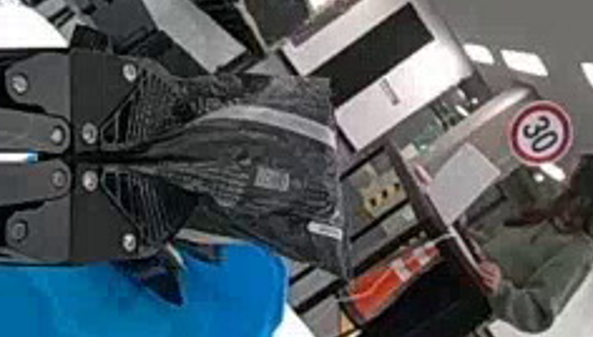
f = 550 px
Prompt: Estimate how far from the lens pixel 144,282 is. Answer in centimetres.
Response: 49.3

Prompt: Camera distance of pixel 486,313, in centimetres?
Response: 182.1

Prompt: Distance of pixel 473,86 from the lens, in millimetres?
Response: 7018

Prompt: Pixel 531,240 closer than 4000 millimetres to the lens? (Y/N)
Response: Y.

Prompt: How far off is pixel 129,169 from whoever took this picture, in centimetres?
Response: 17.1

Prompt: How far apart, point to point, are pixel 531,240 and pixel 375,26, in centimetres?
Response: 566.1

